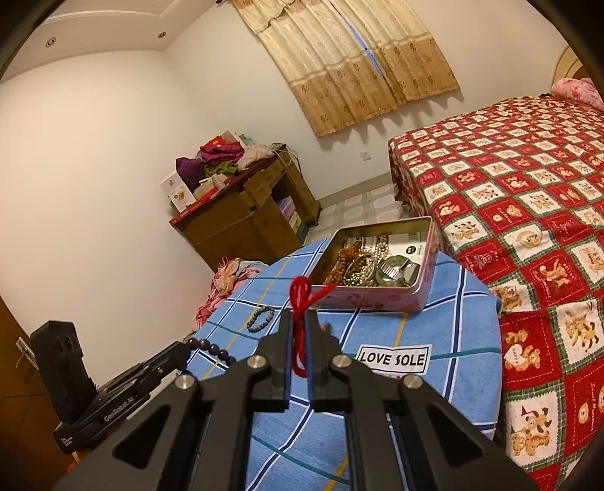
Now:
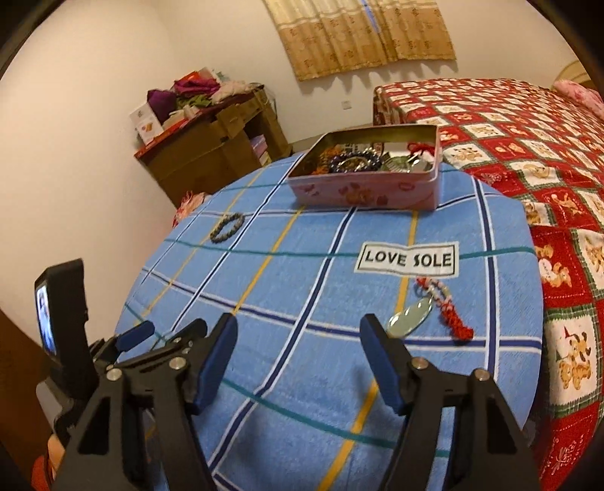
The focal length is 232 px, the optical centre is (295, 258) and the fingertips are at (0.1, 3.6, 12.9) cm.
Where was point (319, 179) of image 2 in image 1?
[330, 288]
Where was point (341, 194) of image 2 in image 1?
[347, 300]
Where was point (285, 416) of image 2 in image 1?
[296, 464]
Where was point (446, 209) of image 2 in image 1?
[430, 310]
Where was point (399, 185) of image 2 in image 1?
[389, 297]
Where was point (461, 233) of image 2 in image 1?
[435, 336]
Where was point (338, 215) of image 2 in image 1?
[346, 316]
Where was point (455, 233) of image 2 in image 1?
[430, 336]
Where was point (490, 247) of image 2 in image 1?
[456, 349]
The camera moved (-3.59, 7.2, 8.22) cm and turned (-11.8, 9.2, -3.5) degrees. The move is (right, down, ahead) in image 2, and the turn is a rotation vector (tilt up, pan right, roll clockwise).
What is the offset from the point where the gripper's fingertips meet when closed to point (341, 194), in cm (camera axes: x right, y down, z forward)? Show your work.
Same point in image 1: (347, 300)
Lens distortion: too large to triangulate
Estimated depth: about 27.3 cm
Right of the camera: about 5.7 cm
Down from the camera: about -7.8 cm
From the fingertips = (right, down, depth) - fingertips = (5.7, -7.8, 27.3) - (0.1, 3.6, 12.9) = (5.6, -11.4, 14.4) cm
Is that point where the fingertips would close? no
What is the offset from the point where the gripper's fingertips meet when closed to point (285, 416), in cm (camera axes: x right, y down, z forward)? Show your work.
Same point in image 1: (296, 464)
Lens distortion: large, but it mostly cancels out here
Without the rotation = (296, 464) rotated by (11.8, -9.2, 3.5) degrees = (251, 392)
Parallax in x = 251 - 285 = -34 px
Pixels from centre = 251 - 295 = -44 px
Depth = (focal length * move right - pixels from centre * move ahead) / parallax = (232 * (-3.59) - (-44) * 8.22) / (-34) = (-832.88 - (-361.68)) / (-34) = -471.2 / (-34) = 13.9 cm
Right of the camera: about -0.7 cm
Down from the camera: about 11.4 cm
From the fingertips = (right, down, depth) - fingertips = (-0.7, 11.4, 13.9) - (0.1, 3.6, 12.9) = (-0.8, 7.8, 1.0) cm
Is that point where the fingertips would close? no
